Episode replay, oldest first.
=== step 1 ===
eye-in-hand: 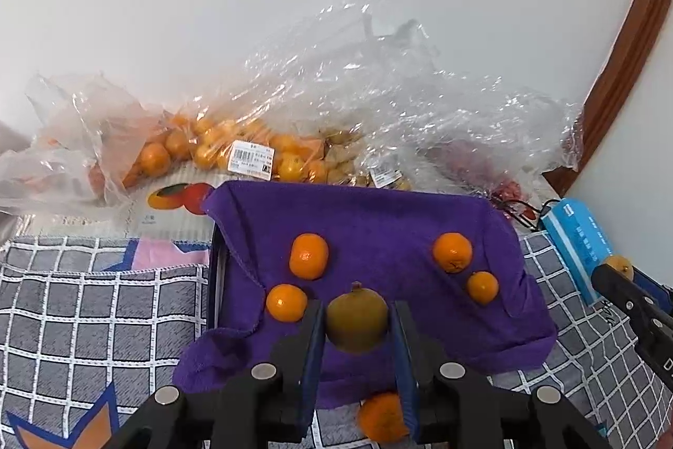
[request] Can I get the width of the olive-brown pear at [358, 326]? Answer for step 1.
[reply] Roughly 1.0 inches
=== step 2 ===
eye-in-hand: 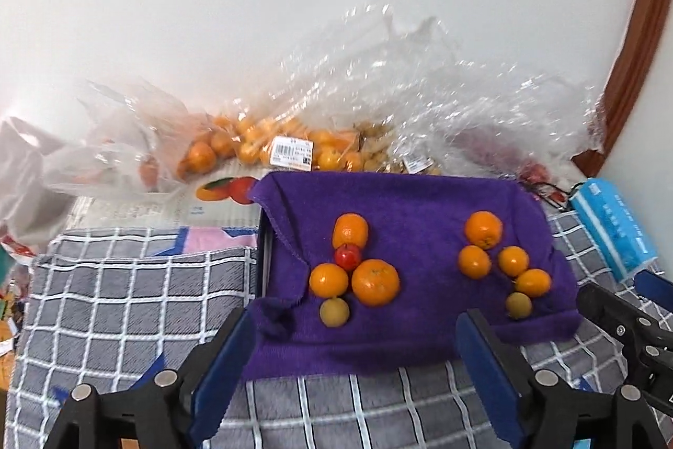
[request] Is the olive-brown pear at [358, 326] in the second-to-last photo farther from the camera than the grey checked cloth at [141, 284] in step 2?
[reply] No
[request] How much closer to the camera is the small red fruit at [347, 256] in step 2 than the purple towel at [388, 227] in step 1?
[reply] 3.2 inches
